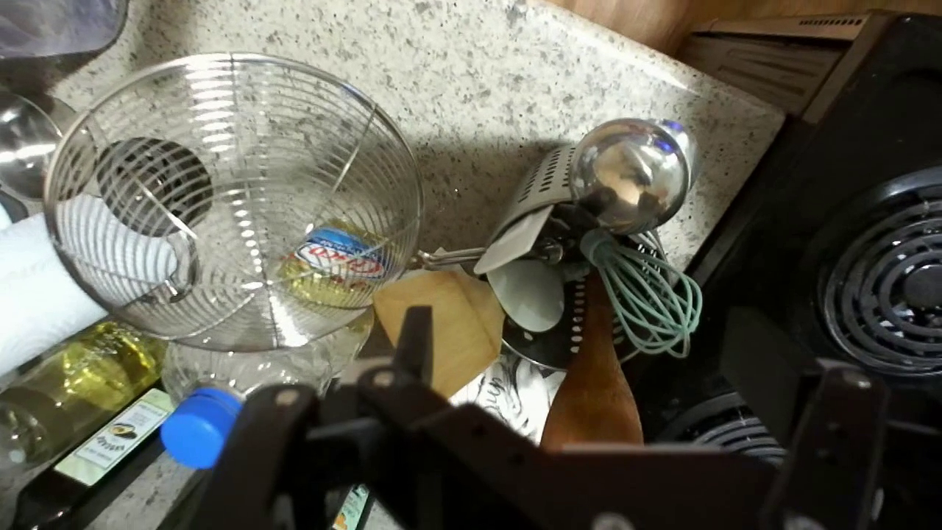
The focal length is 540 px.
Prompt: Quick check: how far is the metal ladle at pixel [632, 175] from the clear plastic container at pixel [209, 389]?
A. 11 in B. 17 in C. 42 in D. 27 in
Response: A.

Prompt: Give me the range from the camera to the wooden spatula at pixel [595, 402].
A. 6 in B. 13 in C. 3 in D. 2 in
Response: B.

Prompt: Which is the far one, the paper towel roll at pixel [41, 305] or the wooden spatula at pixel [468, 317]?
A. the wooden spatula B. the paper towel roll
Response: B.

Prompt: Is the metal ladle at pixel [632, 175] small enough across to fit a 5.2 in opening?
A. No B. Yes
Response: B.

